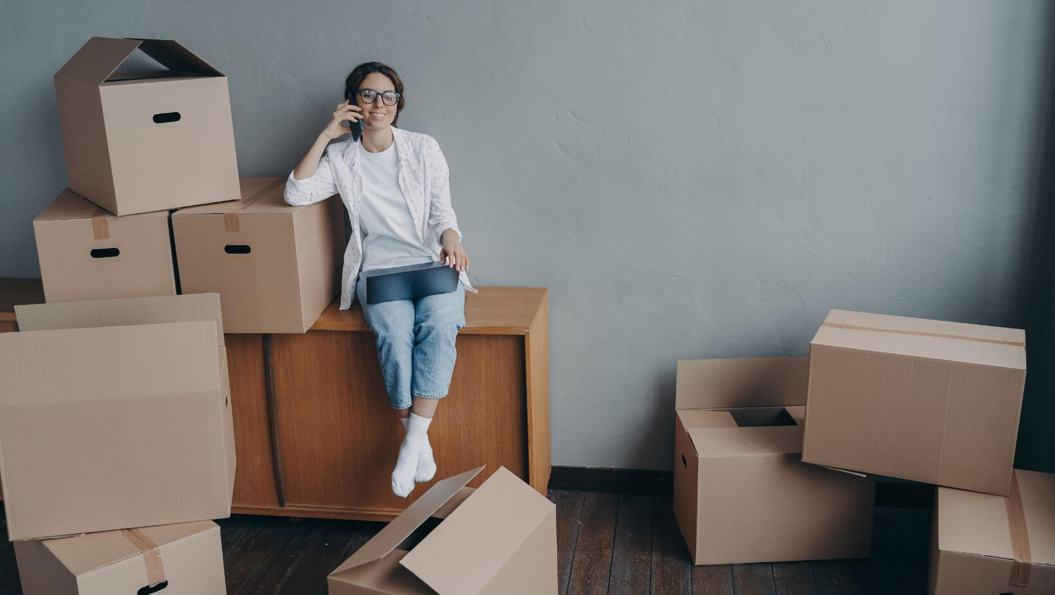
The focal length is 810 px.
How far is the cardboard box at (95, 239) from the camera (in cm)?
197.7
